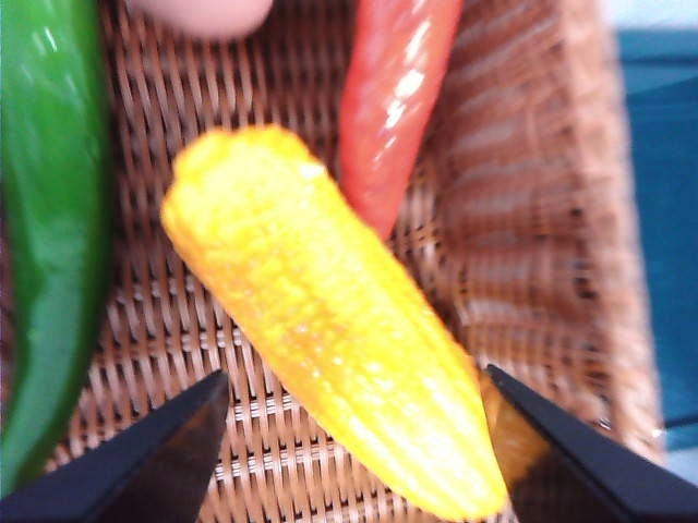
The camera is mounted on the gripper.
1. What's the camera's distance to the corn?
Roughly 5.0 inches.
2. Say the move that gets the fingers lined up with the corn.
Left by 0.3 inches, up by 0.1 inches.
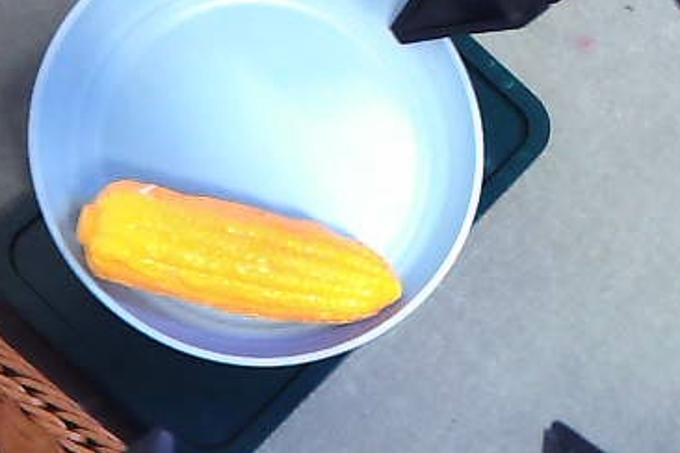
3. What's the camera's distance to the plate at (294, 25)?
Roughly 17.3 inches.
4. Say the move that gets the fingers lined up with the plate at (294, 25).
Left by 1.4 inches, up by 1.0 inches.
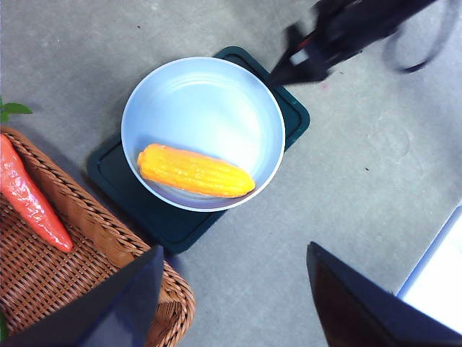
5. What's the camera's distance to the smooth orange-red carrot?
Roughly 13.3 inches.
6. Say the move that gets the fingers lined up with the light-blue plate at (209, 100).
Left by 1.5 inches, up by 0.3 inches.
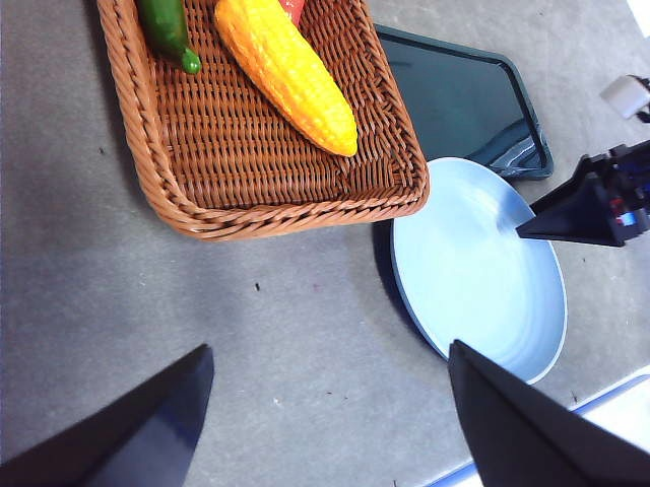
7. What's the camera's distance to the plate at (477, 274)?
Roughly 16.4 inches.
8. Say the move that gets the fingers lined up with the green vegetable.
Left by 4.0 inches, up by 3.7 inches.
